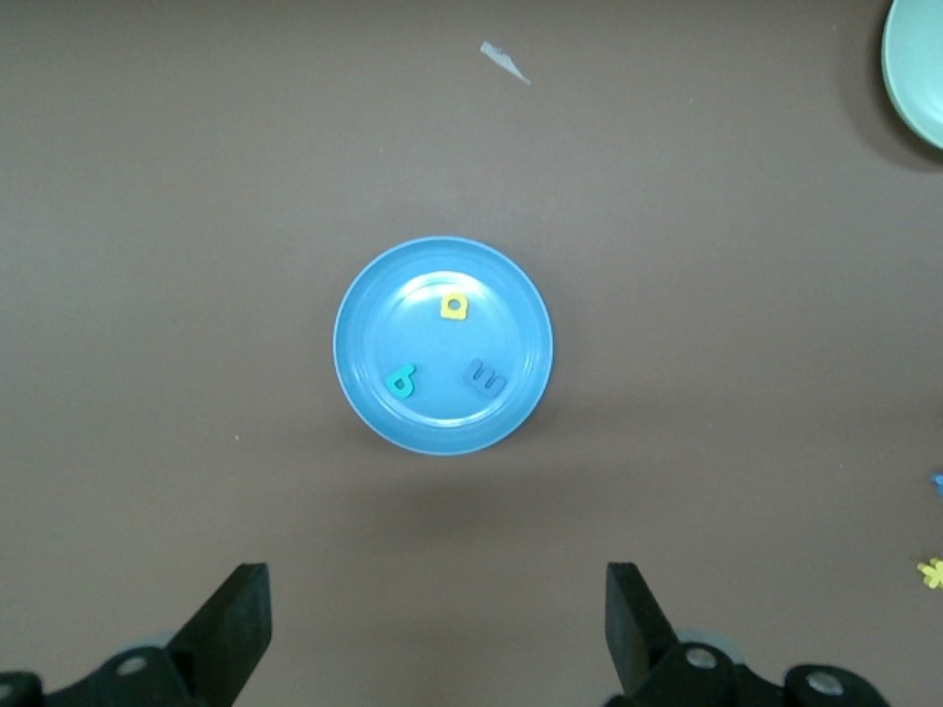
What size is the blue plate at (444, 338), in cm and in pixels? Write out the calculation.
True size ≈ 19.7 cm
Edges: (333, 346), (551, 346)
Apparent size = 551 - 333 = 218 px
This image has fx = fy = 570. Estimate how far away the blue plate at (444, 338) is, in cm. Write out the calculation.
Distance from the camera = focal length * true size / apparent size = 570 * 19.7 / 218 = 51.5 cm
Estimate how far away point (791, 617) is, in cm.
56.6
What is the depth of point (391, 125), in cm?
51.8
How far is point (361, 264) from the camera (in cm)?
53.2
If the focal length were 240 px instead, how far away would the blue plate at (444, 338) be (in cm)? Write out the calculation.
Distance from the camera = focal length * true size / apparent size = 240 * 19.7 / 218 = 21.7 cm
